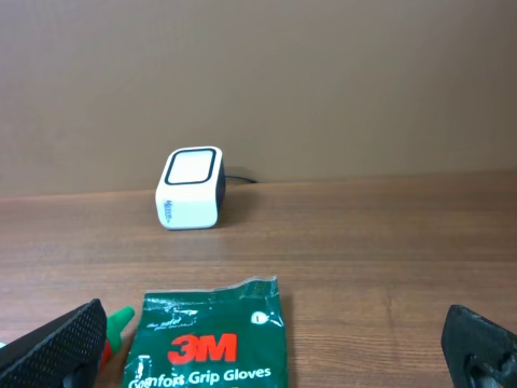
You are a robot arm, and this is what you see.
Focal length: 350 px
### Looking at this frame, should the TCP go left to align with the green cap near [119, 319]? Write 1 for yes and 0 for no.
1

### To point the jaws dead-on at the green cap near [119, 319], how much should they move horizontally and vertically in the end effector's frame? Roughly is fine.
Left: 6 inches, then down: 7 inches

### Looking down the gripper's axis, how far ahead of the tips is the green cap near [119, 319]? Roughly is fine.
Approximately 7 inches

